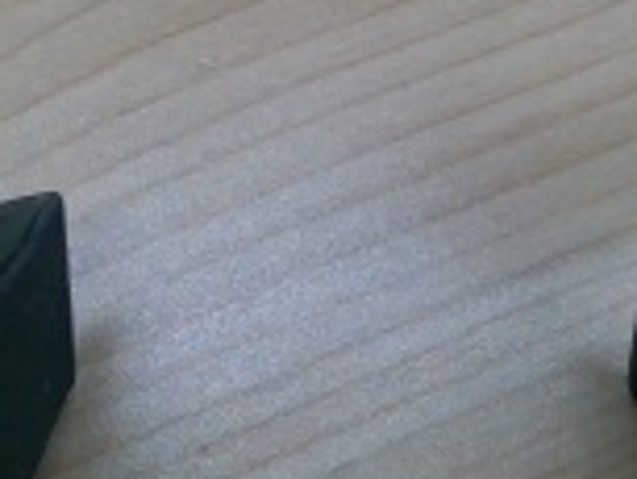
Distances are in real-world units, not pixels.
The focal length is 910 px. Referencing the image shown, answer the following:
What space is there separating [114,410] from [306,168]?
0.040m

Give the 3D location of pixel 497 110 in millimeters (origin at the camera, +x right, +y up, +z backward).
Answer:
(25, 18, -127)

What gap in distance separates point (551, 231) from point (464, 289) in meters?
0.015

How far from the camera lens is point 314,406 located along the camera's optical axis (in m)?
0.107

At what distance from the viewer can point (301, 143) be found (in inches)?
4.85

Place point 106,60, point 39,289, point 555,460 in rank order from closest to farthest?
point 39,289 < point 555,460 < point 106,60

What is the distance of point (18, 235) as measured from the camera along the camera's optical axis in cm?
8.0

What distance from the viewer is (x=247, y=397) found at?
0.350 ft

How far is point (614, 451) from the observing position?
4.18 inches

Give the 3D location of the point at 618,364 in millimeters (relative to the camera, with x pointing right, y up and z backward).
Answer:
(36, -15, -111)

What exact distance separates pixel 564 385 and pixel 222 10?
7.1 centimetres

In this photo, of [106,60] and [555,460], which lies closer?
[555,460]

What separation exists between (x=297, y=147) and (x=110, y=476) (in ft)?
0.161

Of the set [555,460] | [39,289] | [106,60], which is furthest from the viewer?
[106,60]

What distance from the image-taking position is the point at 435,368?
0.360 feet

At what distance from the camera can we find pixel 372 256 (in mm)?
116

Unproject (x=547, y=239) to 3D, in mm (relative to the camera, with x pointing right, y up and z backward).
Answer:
(29, 0, -118)

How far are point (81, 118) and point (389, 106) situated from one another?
0.043 metres

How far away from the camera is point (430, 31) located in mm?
133

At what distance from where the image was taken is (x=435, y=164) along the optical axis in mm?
123

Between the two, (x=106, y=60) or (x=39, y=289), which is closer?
(x=39, y=289)

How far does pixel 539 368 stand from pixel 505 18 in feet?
0.178
